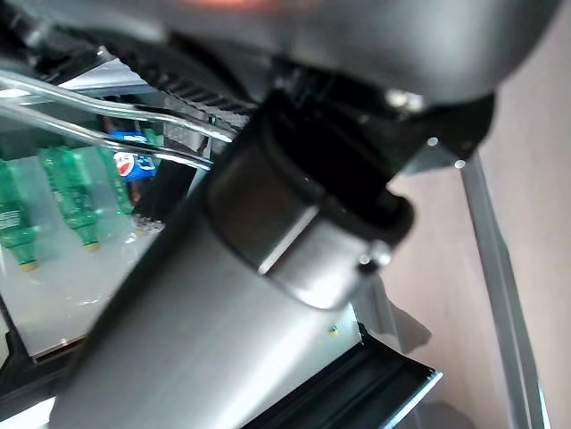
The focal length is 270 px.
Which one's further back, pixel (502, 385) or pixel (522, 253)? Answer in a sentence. Measured from the camera, the farther of pixel (502, 385) and pixel (522, 253) is pixel (502, 385).
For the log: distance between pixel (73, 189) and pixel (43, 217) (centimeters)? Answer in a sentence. The distance separating pixel (73, 189) and pixel (43, 217) is roughly 9.1 cm.
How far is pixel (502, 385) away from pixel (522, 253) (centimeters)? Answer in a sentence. The estimated distance from pixel (522, 253) to pixel (502, 385) is 44.8 cm.
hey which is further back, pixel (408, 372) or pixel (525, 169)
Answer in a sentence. Comparing pixel (525, 169) and pixel (408, 372), the more distant object is pixel (408, 372).
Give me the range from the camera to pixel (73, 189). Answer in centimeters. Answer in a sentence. Relative to the camera, pixel (73, 189) sits at a depth of 55.2 cm.
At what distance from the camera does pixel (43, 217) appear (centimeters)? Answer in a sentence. Relative to the camera, pixel (43, 217) sits at a depth of 55.8 cm.
